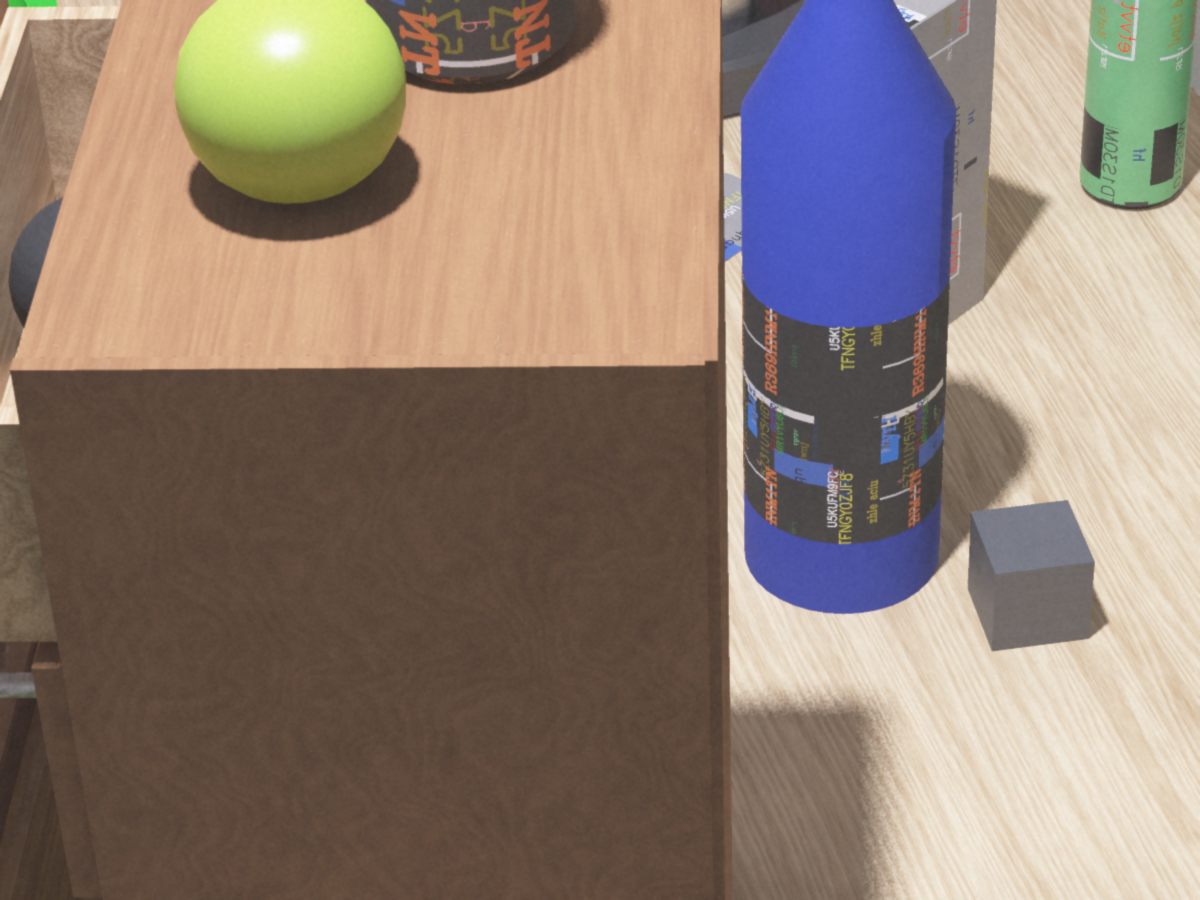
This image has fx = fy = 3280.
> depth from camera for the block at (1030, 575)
4.6 feet
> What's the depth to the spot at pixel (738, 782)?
4.5 feet
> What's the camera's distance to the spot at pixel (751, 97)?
4.4 feet
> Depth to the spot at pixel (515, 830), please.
3.2 feet
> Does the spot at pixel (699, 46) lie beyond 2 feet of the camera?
yep
